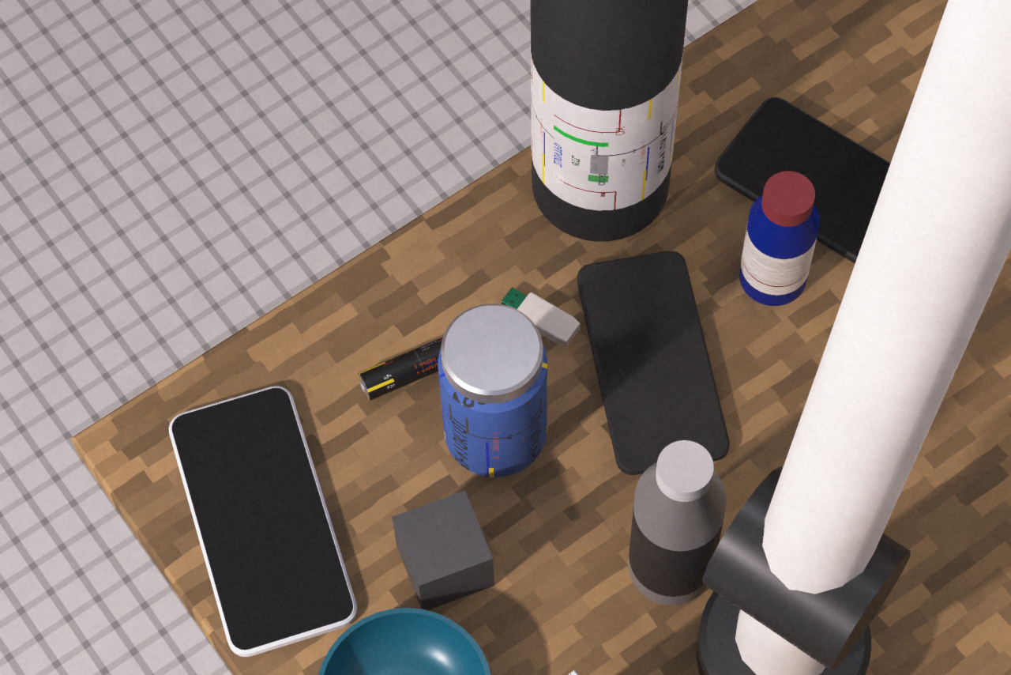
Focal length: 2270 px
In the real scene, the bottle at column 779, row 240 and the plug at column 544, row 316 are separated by 0.16 meters, point to point.
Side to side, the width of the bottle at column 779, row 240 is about 0.04 meters.
